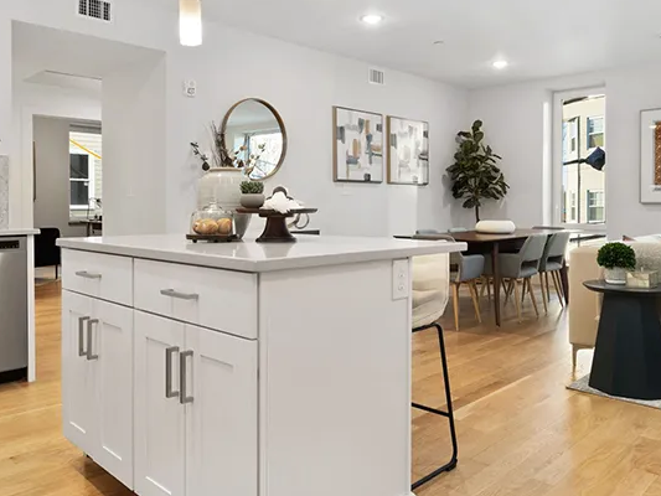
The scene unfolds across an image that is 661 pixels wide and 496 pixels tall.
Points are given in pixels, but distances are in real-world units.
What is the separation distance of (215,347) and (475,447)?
1519mm

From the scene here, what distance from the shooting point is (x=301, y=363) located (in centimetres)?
156

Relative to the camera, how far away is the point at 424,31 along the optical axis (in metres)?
5.33

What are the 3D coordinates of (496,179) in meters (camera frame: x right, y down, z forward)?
(2.11, -0.90, 7.69)

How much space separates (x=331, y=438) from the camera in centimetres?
166

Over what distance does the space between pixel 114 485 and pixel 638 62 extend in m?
6.70

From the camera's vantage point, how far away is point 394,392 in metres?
1.87

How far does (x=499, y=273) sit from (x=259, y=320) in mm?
3857

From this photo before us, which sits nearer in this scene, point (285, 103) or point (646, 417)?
point (646, 417)

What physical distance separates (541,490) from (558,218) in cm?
590

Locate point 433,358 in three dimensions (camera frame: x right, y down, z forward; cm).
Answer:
(67, 72, 405)

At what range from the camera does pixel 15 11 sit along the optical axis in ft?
12.2

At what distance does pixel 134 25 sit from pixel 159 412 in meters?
3.55

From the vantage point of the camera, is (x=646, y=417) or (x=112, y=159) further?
(x=112, y=159)

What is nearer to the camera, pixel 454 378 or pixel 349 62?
pixel 454 378

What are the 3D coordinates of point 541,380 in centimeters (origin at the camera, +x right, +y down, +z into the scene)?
(121, 76, 359)

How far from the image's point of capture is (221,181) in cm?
208

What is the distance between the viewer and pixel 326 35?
5.38 m

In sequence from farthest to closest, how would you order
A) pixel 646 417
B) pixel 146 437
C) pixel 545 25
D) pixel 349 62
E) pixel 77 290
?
1. pixel 349 62
2. pixel 545 25
3. pixel 646 417
4. pixel 77 290
5. pixel 146 437

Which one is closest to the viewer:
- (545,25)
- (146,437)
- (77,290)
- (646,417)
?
(146,437)

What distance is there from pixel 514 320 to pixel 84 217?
20.5 feet

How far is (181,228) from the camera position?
4857 millimetres

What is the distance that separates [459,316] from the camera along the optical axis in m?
5.52
